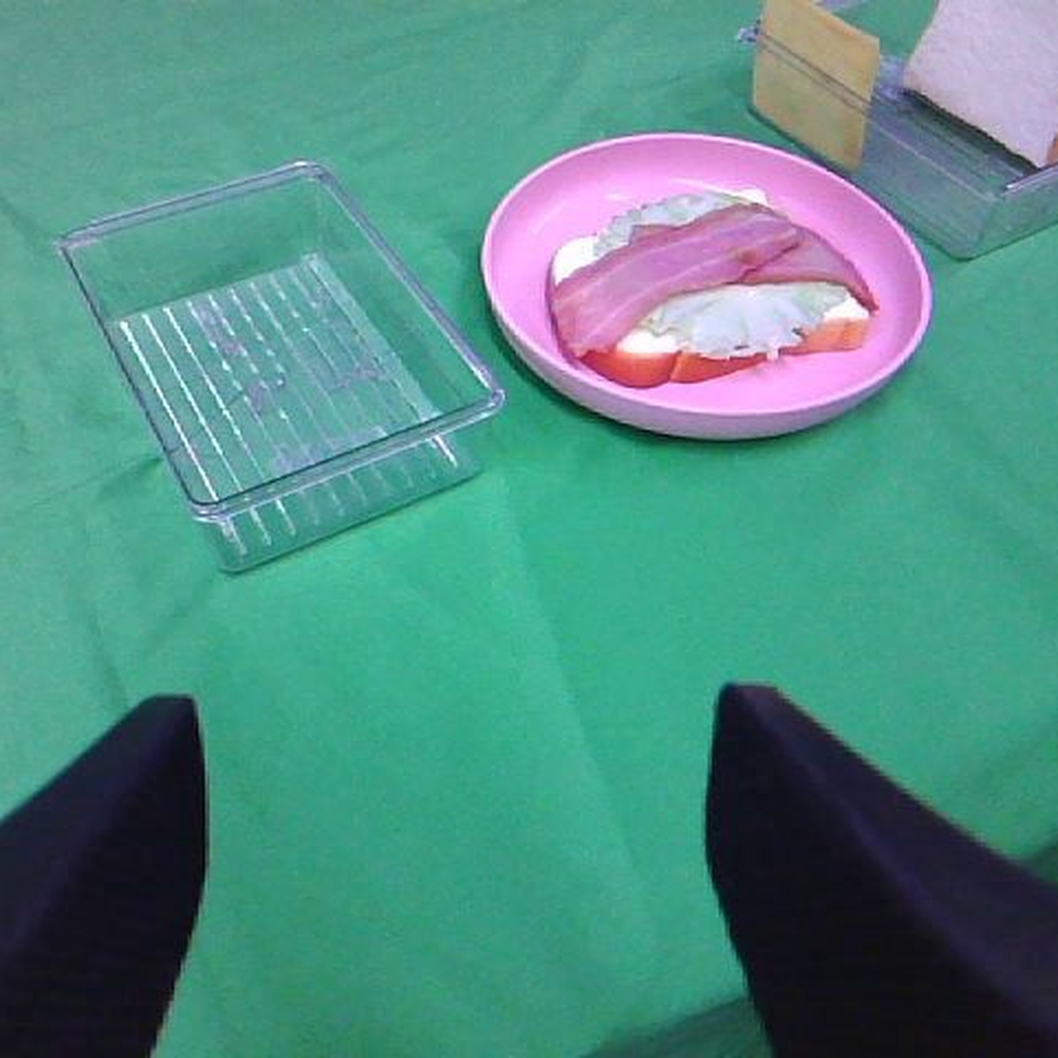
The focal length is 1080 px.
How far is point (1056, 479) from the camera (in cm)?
47.7
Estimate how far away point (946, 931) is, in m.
0.07
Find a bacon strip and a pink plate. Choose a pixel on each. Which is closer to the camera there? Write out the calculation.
Bacon strip: pixel (600, 303), depth: about 50.9 cm
Pink plate: pixel (567, 199), depth: about 57.9 cm
Comparison: 50.9 < 57.9
Answer: bacon strip
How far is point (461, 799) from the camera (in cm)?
37.9
